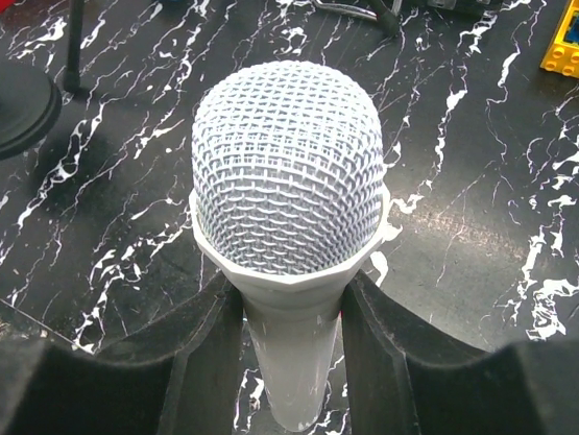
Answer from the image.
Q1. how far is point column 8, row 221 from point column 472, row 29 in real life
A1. I get 51.6 centimeters.

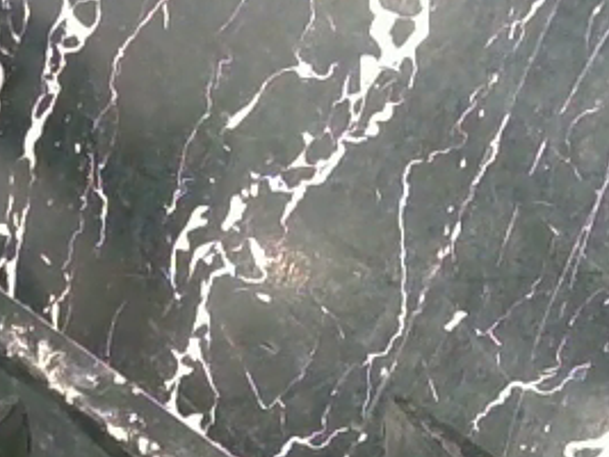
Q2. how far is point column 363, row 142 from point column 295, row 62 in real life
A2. I get 4.3 centimeters.

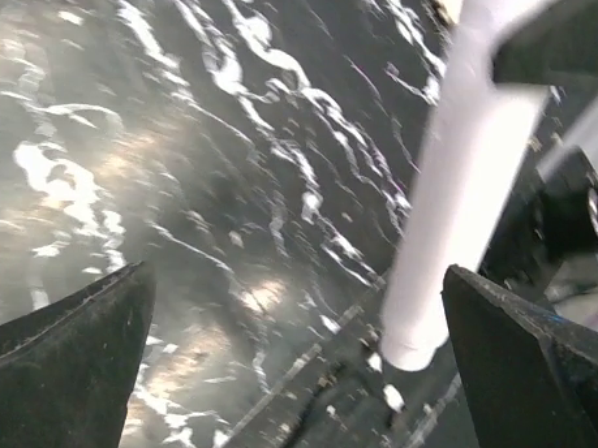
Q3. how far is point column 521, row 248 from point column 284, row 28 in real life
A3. I get 27.4 centimeters.

